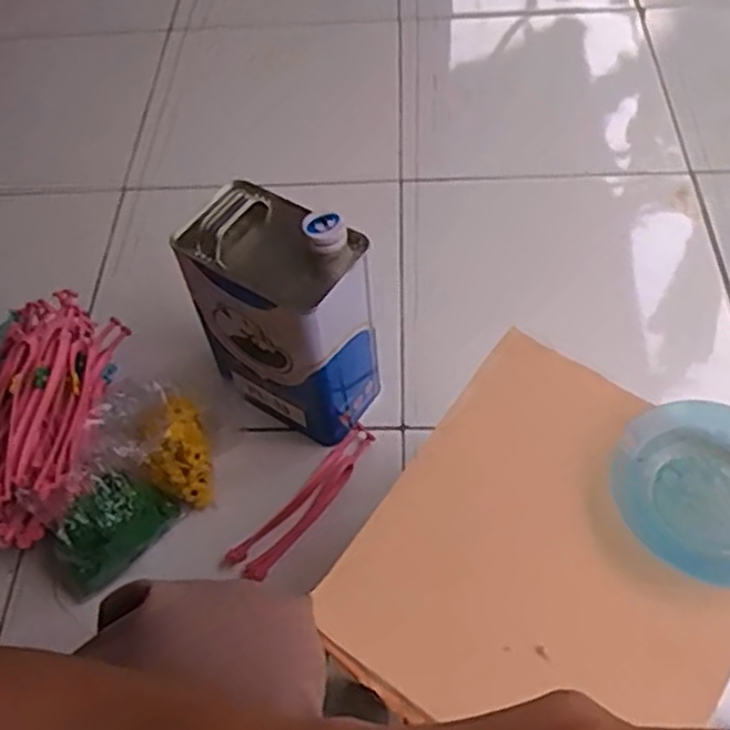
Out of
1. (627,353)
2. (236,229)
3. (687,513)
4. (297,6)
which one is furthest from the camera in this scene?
(297,6)

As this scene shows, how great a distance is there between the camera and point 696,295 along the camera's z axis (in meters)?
1.00

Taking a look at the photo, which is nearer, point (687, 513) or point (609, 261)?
point (687, 513)

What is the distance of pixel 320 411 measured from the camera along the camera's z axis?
80.0 centimetres

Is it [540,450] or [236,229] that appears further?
[236,229]

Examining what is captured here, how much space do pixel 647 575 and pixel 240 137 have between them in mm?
889

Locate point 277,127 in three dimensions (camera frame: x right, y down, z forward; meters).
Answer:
(-0.132, -0.360, 1.151)

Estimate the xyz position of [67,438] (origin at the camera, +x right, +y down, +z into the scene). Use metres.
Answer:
(-0.279, 0.069, 0.714)

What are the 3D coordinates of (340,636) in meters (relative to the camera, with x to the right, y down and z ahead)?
(-0.016, 0.174, 0.487)

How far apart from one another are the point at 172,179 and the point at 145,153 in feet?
0.19

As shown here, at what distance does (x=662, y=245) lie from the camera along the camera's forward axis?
1020 mm

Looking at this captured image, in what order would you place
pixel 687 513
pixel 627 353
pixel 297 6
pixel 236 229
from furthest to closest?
pixel 297 6 > pixel 627 353 > pixel 236 229 > pixel 687 513

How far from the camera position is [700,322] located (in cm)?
100.4

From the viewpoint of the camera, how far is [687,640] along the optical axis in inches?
18.21

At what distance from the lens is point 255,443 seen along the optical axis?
2.772ft

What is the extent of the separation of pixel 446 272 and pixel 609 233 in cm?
22.6

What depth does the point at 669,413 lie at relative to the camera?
1.766ft

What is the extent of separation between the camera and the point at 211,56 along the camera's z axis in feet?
3.95

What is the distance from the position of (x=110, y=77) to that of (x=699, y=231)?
1000mm

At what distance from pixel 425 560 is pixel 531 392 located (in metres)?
0.14

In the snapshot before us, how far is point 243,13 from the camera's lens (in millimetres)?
1344

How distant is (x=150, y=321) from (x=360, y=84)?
51.9cm

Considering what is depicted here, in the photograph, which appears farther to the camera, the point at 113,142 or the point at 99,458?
the point at 113,142
